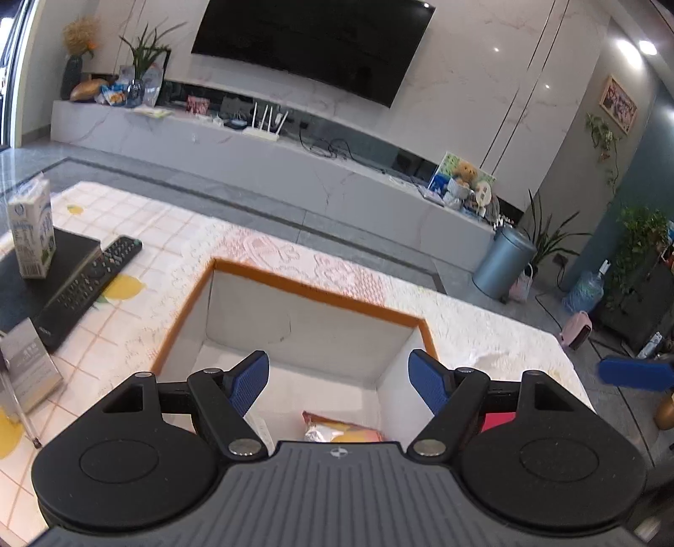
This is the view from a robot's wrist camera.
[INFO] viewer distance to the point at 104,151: 1.52 m.
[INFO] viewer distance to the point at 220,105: 1.63 m.
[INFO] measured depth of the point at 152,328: 0.31 m.
